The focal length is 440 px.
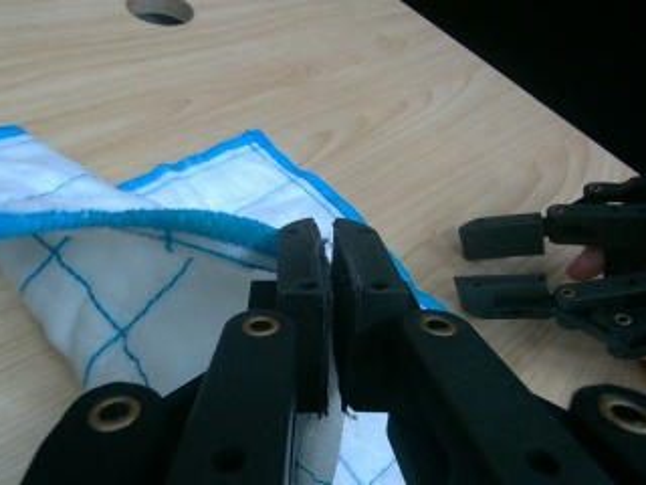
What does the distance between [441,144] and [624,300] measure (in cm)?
16.8

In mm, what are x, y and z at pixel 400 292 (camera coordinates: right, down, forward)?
(13, 9, 79)

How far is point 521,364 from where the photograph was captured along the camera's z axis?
0.227m

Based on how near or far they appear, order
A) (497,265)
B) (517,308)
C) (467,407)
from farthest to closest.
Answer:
(497,265)
(517,308)
(467,407)

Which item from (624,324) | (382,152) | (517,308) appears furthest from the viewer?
(382,152)

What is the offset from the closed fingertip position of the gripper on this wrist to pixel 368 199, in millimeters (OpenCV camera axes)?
(27, -33, 150)

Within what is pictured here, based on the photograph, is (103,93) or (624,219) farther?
(103,93)

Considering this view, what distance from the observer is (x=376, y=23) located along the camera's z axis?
0.407 meters

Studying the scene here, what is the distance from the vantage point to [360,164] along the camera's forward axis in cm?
28.0

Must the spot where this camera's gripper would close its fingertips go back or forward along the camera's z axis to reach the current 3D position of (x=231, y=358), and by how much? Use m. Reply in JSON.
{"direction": "back", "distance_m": 0.050}

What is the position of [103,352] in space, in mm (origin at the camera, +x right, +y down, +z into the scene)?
(-79, 40, 152)

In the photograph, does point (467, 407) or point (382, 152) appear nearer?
point (467, 407)

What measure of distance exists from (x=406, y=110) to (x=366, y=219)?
0.405ft

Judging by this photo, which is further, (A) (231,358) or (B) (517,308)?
(B) (517,308)

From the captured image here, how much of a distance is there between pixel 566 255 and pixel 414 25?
0.871 feet

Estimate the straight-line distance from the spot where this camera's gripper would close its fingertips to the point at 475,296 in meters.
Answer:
0.127

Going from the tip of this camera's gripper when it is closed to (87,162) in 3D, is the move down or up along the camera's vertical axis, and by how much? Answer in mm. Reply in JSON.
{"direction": "up", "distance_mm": 49}

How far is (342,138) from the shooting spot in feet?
0.957

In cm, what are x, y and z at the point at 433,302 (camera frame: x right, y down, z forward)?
(5.6, 3.0, 23.0)

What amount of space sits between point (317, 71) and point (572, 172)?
20.9 centimetres

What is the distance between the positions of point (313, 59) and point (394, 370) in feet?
1.013

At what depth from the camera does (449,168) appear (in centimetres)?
30.7

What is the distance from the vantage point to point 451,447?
0.181 feet

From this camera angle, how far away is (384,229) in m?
0.253

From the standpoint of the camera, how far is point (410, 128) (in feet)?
1.055

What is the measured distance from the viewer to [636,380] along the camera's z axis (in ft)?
0.801

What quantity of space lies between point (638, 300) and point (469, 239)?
0.267 feet
